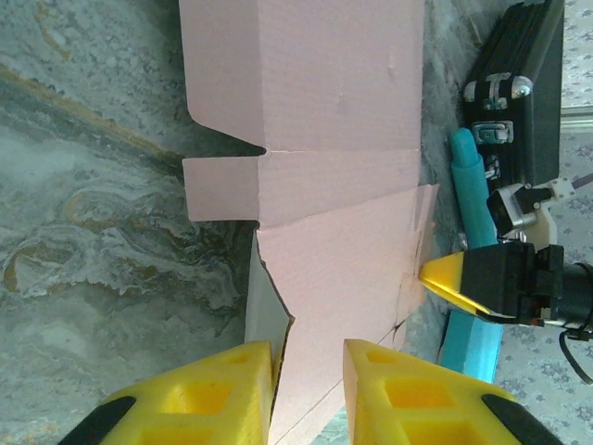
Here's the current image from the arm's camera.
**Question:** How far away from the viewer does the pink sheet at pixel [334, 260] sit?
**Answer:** It's roughly 219mm from the lens.

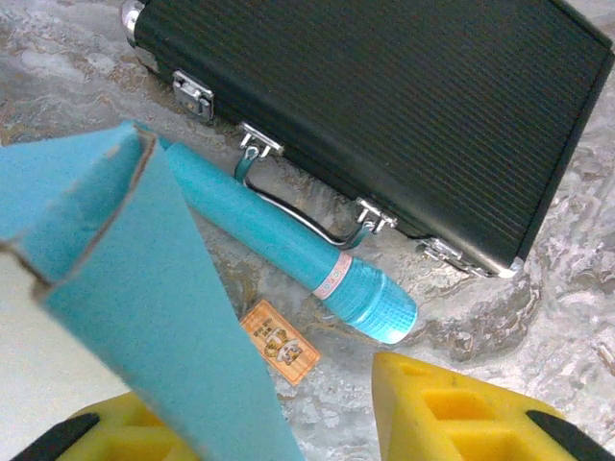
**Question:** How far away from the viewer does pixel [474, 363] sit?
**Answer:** It's roughly 313mm from the lens.

